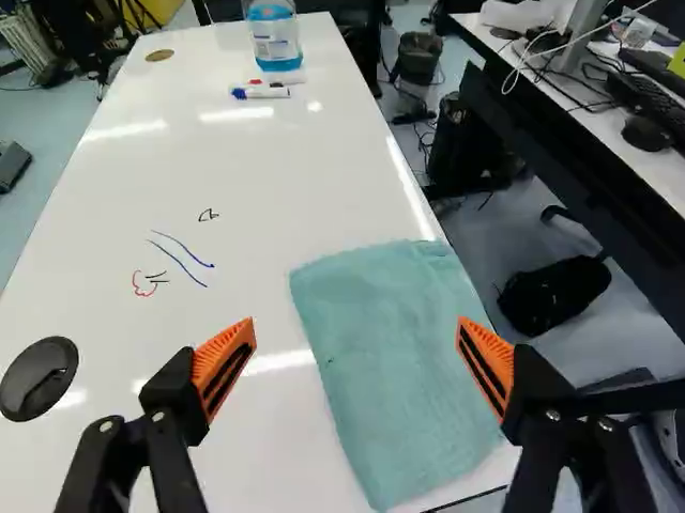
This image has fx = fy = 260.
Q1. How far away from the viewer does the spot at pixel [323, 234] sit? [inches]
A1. 14

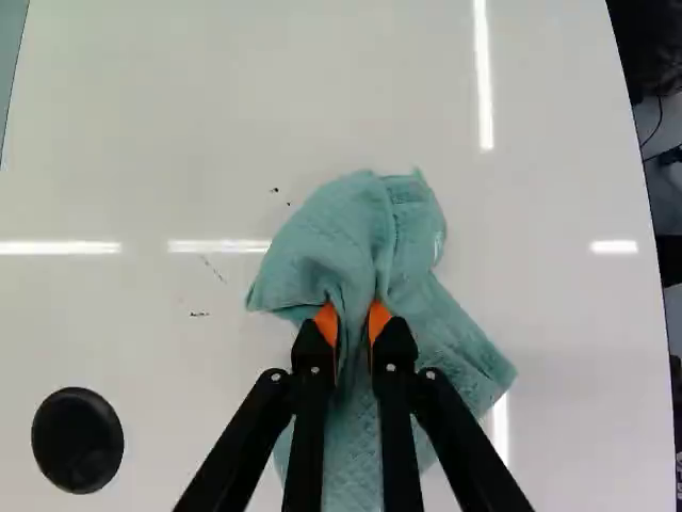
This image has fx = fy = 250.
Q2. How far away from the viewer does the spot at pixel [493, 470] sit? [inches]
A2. 3

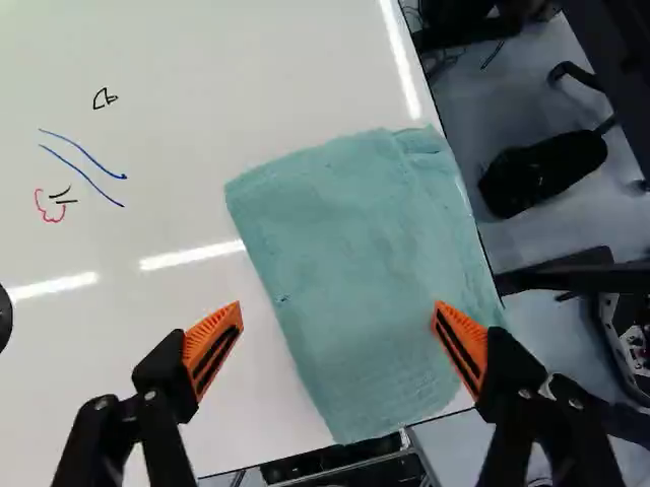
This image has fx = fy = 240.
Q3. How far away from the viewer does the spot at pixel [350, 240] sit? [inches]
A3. 8

